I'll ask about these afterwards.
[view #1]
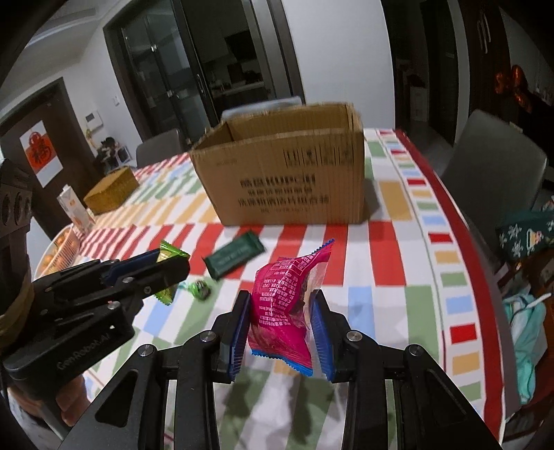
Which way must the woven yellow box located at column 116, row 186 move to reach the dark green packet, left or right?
right
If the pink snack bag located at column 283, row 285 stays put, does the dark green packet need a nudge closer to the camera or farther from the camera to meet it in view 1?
closer
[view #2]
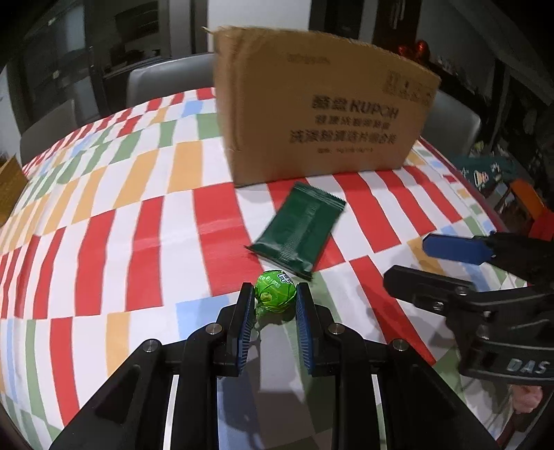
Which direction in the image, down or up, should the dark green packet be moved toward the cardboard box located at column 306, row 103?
up
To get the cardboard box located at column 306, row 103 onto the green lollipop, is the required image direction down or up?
down
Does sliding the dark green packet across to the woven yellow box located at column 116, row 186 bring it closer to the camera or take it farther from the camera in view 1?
farther
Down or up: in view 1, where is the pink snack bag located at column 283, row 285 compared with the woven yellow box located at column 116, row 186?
down
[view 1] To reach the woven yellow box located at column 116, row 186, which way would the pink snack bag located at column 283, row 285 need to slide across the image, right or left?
left
